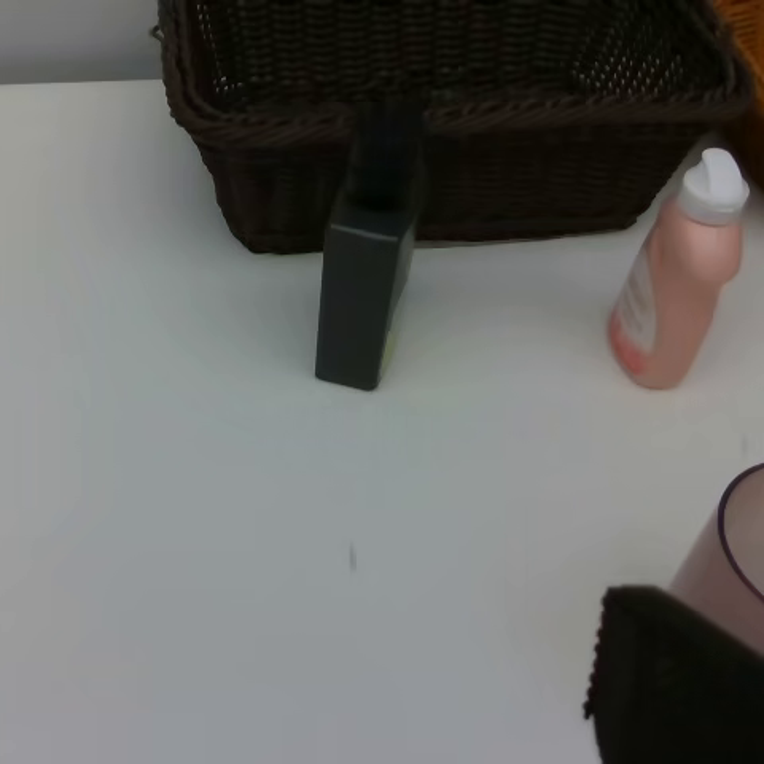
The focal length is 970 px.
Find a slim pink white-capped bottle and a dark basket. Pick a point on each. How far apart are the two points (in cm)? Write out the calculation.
Slim pink white-capped bottle: pixel (691, 253), depth ≈ 42.5 cm
Dark basket: pixel (567, 107), depth ≈ 47.2 cm
Offset in the image plane ≈ 8.6 cm
Depth offset = 47.2 - 42.5 = 4.7 cm
Straight-line distance = sqrt(offset in the image plane^2 + depth offset^2) = sqrt(8.6^2 + 4.7^2) = 9.8 cm
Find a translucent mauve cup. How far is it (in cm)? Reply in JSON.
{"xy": [720, 580], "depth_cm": 32.9}
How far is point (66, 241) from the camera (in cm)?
55.5
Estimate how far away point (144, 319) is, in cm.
51.7
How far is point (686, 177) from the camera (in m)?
0.417
